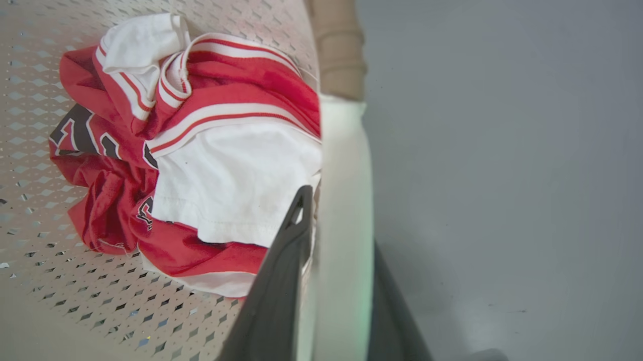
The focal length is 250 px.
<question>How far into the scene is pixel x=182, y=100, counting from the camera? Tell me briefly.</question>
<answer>In camera coordinates, pixel x=182, y=100 has a depth of 20.2 centimeters.</answer>
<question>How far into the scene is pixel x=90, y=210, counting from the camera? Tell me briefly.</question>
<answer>In camera coordinates, pixel x=90, y=210 has a depth of 23.0 centimeters.</answer>
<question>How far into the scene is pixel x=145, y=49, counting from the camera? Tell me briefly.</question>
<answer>In camera coordinates, pixel x=145, y=49 has a depth of 19.5 centimeters.</answer>
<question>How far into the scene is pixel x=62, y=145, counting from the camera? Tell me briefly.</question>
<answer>In camera coordinates, pixel x=62, y=145 has a depth of 22.5 centimeters.</answer>
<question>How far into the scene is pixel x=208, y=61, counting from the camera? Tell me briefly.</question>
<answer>In camera coordinates, pixel x=208, y=61 has a depth of 21.0 centimeters.</answer>
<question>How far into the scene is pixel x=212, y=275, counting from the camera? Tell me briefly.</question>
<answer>In camera coordinates, pixel x=212, y=275 has a depth of 20.9 centimeters.</answer>
